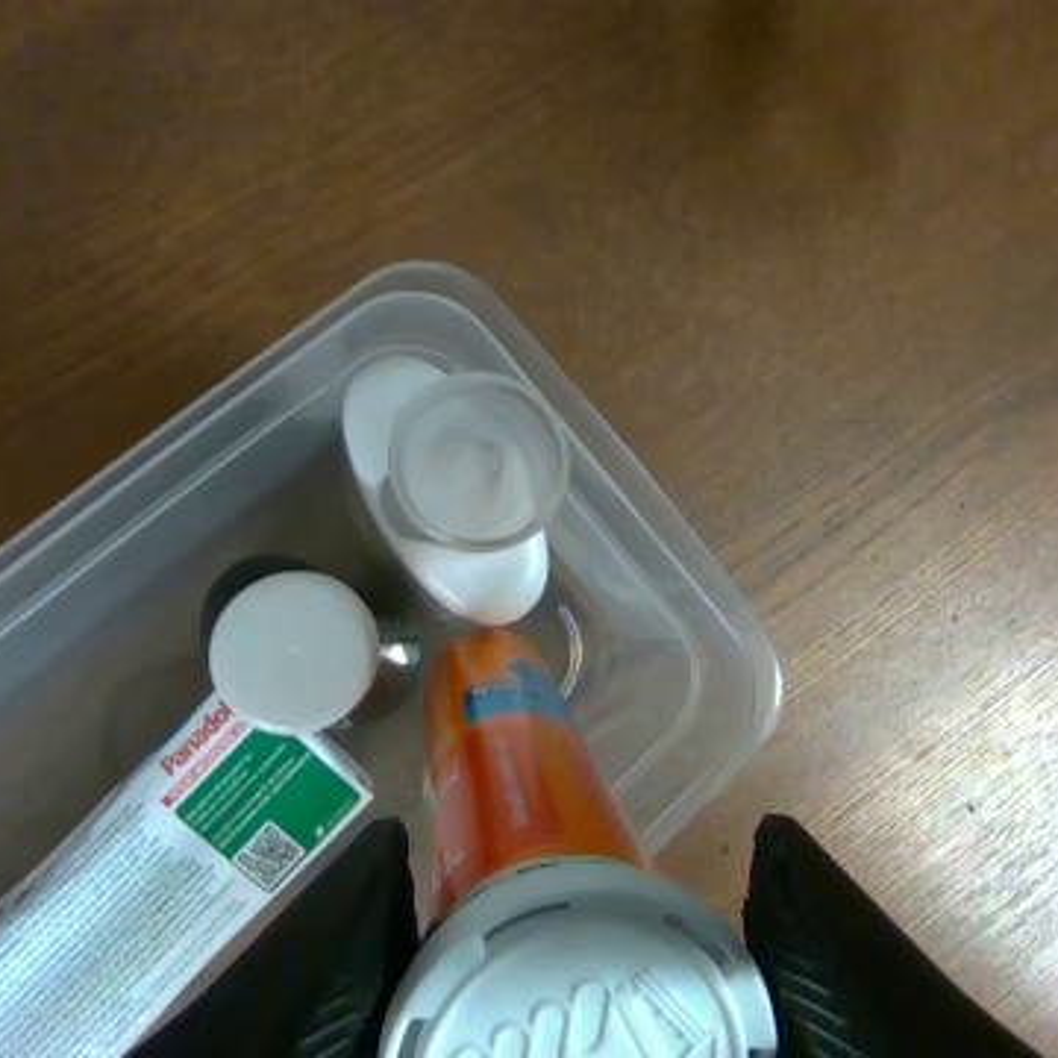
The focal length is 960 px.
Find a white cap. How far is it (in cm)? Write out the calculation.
Location: (298, 633)
Edge pixels: (226, 605), (361, 694)
Apparent size = √((361 − 226)² + (694 − 605)²) = 162 px
Physical size ≈ 2.9 cm
Depth = focal length × physical size ÷ apparent size = 960 × 2.9 ÷ 162 = 17.2 cm
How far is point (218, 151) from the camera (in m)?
0.289
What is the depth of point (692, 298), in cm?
31.9
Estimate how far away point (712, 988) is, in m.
0.074
